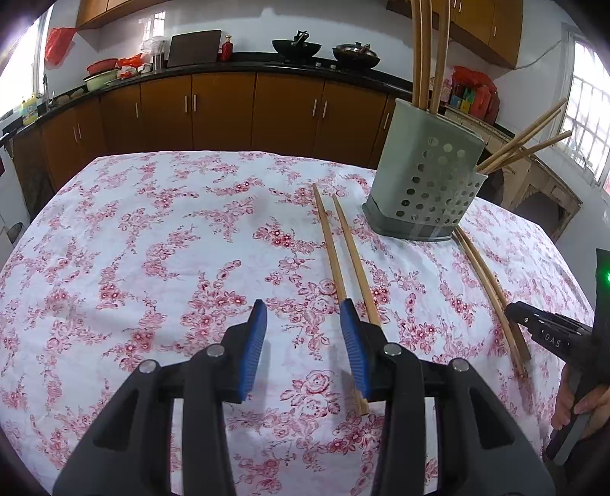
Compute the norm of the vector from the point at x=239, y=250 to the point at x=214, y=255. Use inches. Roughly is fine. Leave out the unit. 1
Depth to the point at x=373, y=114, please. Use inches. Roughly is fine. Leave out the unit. 47
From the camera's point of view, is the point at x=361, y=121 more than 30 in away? yes
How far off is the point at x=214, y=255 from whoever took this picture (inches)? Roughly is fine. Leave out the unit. 8
